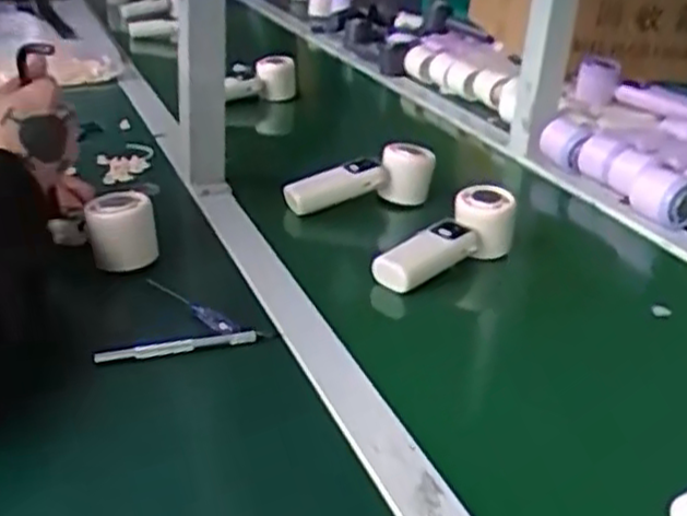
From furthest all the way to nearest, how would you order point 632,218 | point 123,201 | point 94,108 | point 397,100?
point 397,100
point 94,108
point 632,218
point 123,201

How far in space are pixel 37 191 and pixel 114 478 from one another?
23.7 centimetres

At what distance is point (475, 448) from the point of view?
4.336 feet

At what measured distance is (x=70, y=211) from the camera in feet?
2.394

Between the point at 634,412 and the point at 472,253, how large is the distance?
0.706m

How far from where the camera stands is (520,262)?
45.18 inches

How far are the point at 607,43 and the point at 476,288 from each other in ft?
1.971

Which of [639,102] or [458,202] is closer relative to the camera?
[458,202]

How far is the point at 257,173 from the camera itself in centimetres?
88.6

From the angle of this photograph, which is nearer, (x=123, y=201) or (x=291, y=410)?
(x=291, y=410)

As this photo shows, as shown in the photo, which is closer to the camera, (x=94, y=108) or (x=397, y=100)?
(x=94, y=108)

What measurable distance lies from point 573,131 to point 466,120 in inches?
12.69

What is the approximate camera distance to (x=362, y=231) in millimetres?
909

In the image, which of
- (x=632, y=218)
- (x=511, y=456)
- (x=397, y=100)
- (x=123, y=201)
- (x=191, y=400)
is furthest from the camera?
(x=397, y=100)

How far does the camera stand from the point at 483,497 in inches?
53.36

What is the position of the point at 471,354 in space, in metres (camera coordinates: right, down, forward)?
(0.199, 0.151, 1.243)

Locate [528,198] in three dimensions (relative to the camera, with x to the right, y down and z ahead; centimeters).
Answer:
(24.8, -8.0, 107.0)

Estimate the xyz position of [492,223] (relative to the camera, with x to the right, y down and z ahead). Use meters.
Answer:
(0.141, -0.033, 0.757)

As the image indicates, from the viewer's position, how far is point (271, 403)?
0.624 metres

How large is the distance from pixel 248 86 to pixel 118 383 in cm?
74.4

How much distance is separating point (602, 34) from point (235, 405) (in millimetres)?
868

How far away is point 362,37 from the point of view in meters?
1.609

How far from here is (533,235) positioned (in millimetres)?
1107
